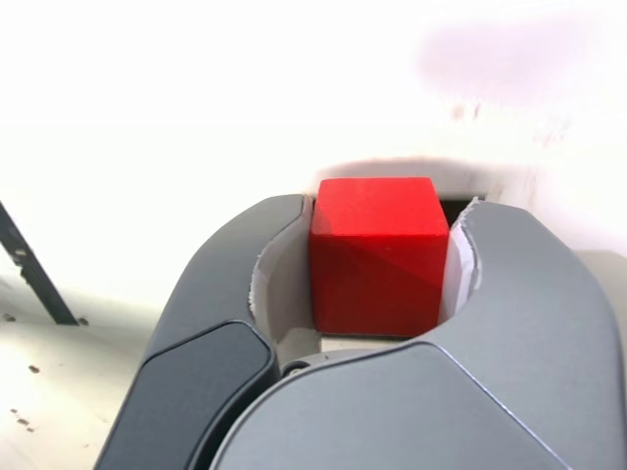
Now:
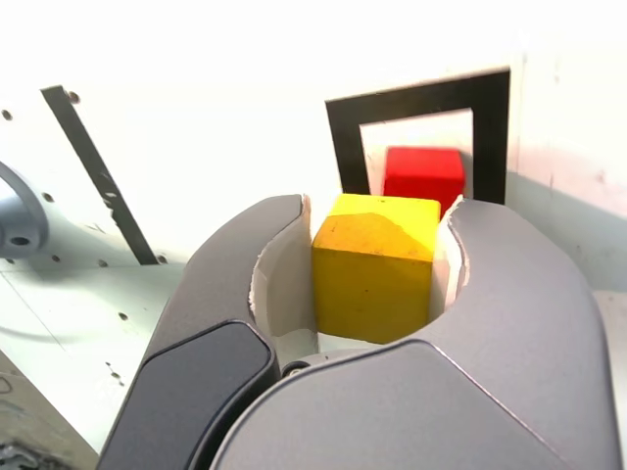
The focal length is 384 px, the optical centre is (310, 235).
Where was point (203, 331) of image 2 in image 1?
on the gripper
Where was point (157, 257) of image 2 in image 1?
[77, 319]
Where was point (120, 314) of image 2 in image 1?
[30, 367]
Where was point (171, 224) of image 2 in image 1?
[96, 291]
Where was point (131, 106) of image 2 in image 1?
[49, 168]
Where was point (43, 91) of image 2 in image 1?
out of view
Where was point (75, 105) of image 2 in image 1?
out of view
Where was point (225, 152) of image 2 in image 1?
[164, 231]
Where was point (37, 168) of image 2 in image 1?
out of view
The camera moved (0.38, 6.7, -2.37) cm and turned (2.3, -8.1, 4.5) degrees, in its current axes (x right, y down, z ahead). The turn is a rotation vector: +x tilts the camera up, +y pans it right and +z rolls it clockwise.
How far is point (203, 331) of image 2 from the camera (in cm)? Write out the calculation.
Match in image 1: it moves with the camera, so can't triangulate
Depth by eye ≈ 7.3 cm
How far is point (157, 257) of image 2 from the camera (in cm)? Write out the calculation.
Match in image 1: (77, 319)
Lens distortion: small
Corrected for the turn = (77, 319) rotated by (-2.3, 8.1, -4.5) degrees = (151, 344)
Disparity in y = 344 - 257 = 87 px
Pixels from centre = 344 - 235 = 109 px
Depth = (focal length · move down - pixels from centre · move ahead) / disparity = (384 · 6.7 - 109 · (-2.37)) / 87 = (2572.8 - (-258.33)) / 87 = 2831.13 / 87 = 32.5 cm
